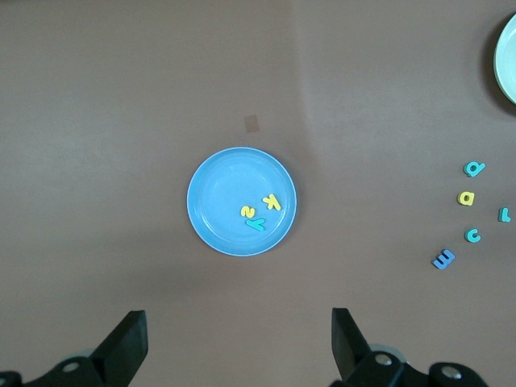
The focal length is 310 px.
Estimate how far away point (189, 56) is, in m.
0.564
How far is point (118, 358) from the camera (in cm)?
12.0
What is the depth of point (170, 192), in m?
0.587
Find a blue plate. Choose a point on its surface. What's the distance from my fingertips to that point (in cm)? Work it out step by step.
Where the fingertips would meet: at (240, 315), depth ≈ 16.4 cm
Blue plate: at (235, 177), depth ≈ 57.6 cm
Forward = object depth - fingertip depth = 57.6 - 16.4 = 41.2 cm
Right of the fingertips ≈ -3.5 cm
Down from the fingertips ≈ -9.8 cm
Distance = √(forward² + right² + down²) = √(41.2² + (-3.5)² + (-9.8)²) = 42.5 cm
